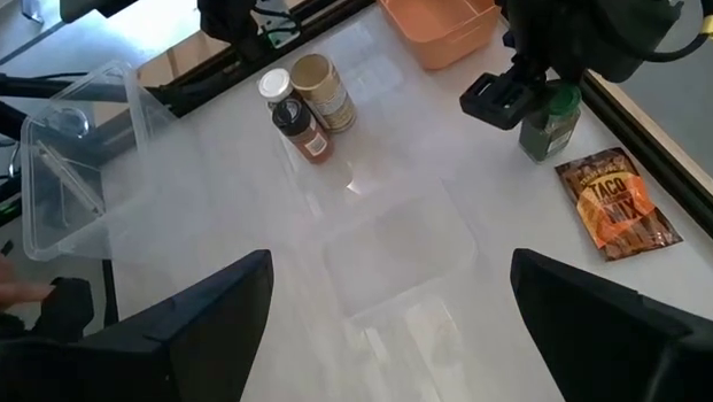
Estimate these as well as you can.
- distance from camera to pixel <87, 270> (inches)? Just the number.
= 24.3
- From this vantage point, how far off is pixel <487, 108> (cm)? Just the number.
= 30.9
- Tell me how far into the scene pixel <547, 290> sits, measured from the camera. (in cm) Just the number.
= 8.8
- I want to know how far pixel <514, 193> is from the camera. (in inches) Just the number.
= 18.1
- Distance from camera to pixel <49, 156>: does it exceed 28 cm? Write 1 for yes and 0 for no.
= 1
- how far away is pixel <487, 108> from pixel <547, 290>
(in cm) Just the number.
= 25.1
